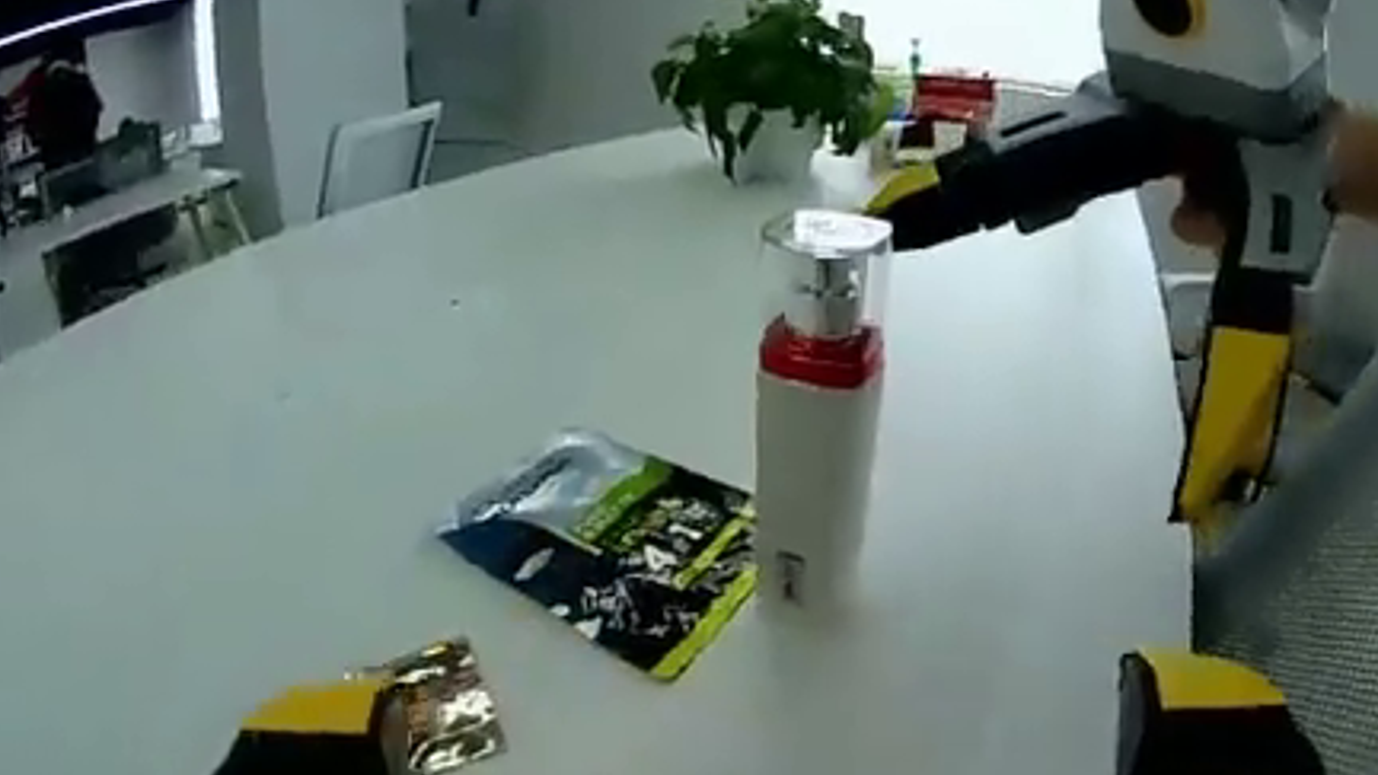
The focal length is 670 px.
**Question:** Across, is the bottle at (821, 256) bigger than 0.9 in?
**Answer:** yes

